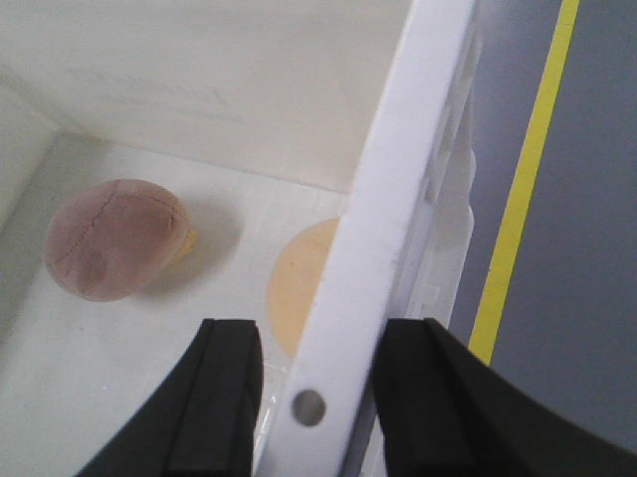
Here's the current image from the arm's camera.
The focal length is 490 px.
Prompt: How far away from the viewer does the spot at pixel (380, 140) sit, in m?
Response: 0.110 metres

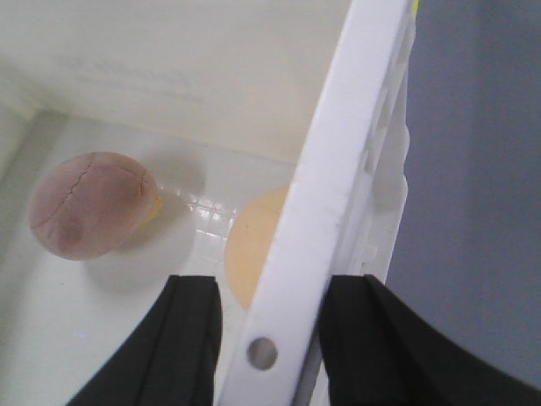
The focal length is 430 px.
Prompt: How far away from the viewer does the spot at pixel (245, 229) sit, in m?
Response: 0.332 metres

